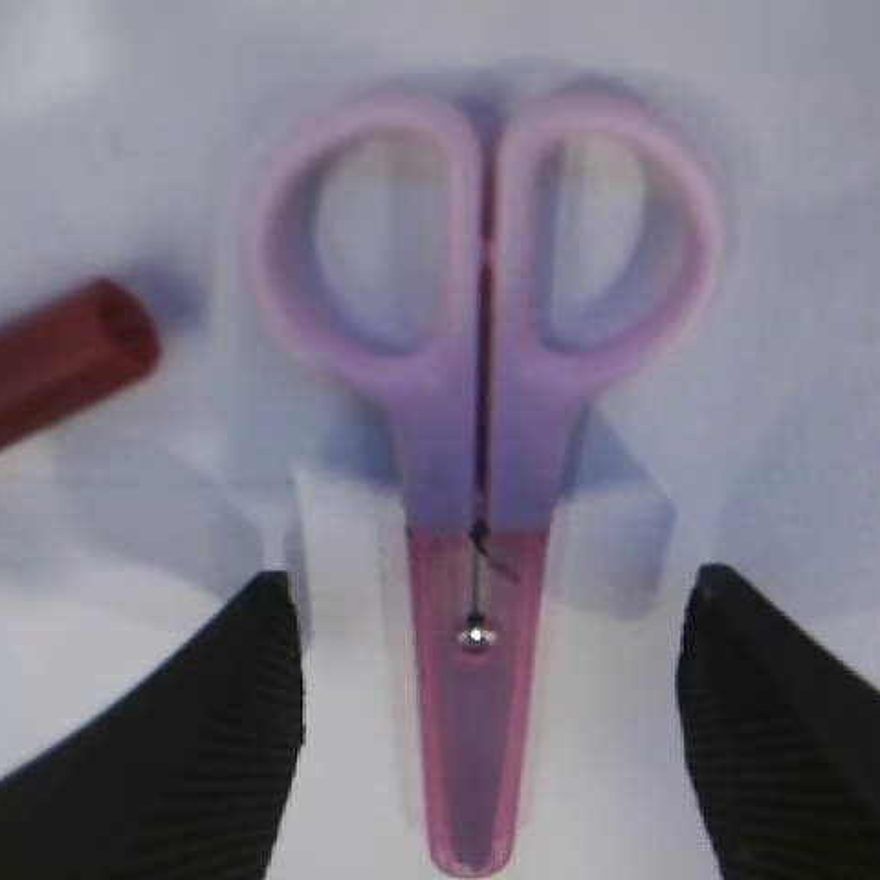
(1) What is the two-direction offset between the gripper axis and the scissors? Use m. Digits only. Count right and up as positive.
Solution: (0.000, 0.027)
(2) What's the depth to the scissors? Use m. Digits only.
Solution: 0.112
